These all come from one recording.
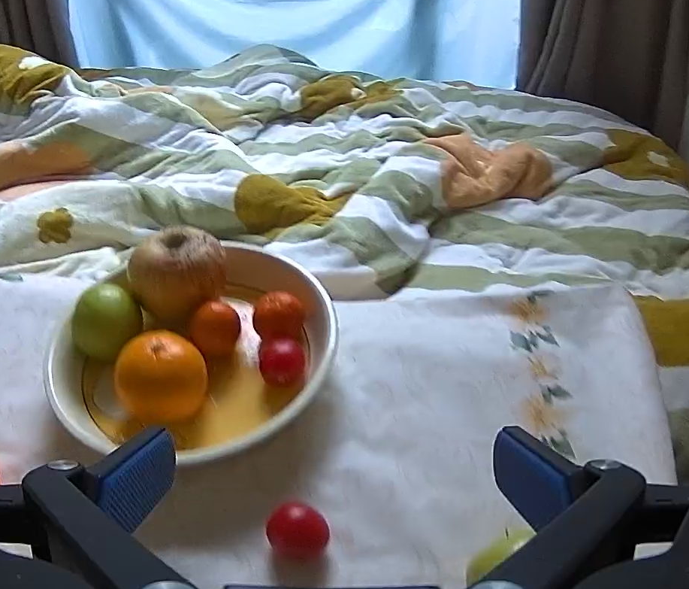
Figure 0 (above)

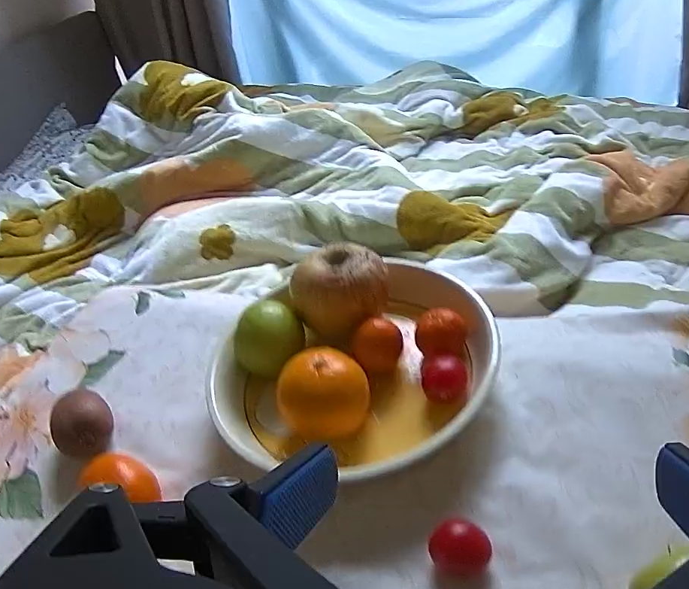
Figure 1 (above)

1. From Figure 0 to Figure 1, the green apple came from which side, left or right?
left
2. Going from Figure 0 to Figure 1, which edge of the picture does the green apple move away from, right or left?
left
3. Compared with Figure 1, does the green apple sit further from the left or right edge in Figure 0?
right
